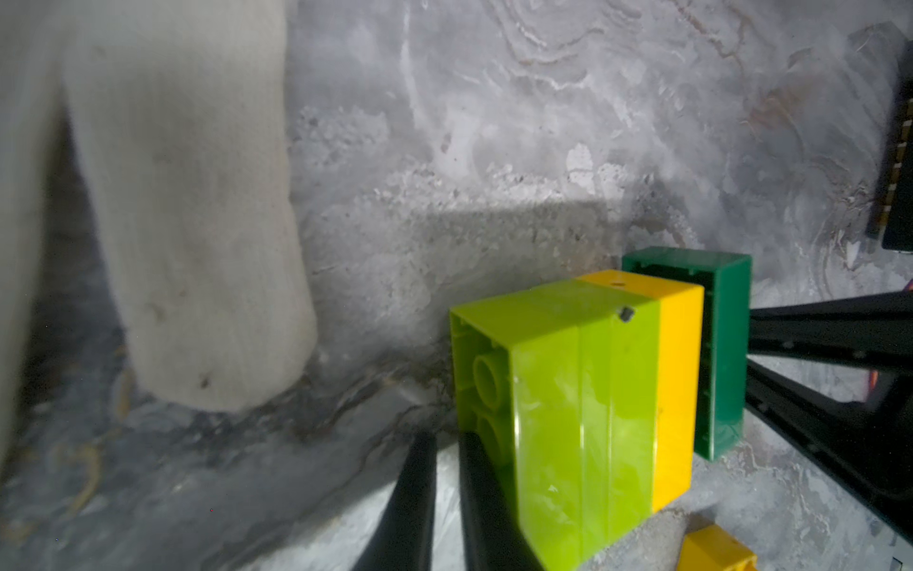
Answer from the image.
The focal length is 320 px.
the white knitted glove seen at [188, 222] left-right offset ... 4.9 cm left.
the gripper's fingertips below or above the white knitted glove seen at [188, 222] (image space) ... Below.
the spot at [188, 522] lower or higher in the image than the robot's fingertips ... Lower.
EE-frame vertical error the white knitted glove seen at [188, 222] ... 6.9 cm up.
